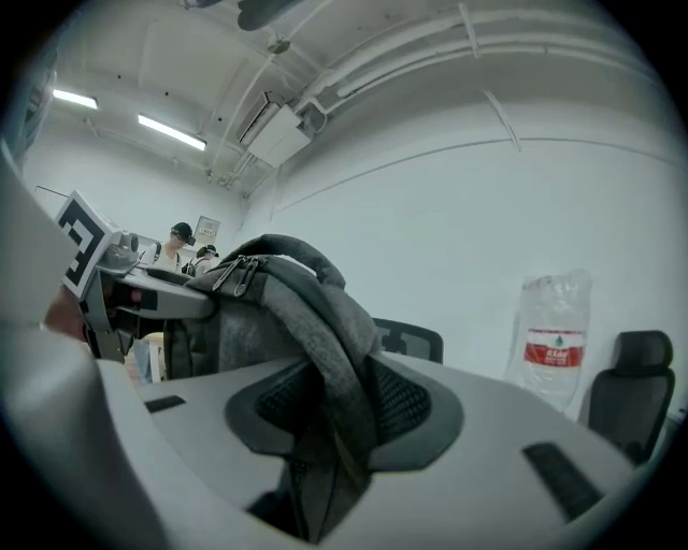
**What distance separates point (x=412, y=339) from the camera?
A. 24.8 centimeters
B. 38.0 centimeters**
B. 38.0 centimeters

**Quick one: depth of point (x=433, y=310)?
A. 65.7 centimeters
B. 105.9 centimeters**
A. 65.7 centimeters

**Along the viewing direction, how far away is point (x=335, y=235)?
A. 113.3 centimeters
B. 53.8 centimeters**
A. 113.3 centimeters

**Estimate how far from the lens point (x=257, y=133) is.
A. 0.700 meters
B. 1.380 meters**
B. 1.380 meters

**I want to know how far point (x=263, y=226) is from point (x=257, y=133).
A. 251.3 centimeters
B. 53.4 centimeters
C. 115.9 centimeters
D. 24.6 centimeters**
C. 115.9 centimeters

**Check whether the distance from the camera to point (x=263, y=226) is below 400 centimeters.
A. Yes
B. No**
A. Yes

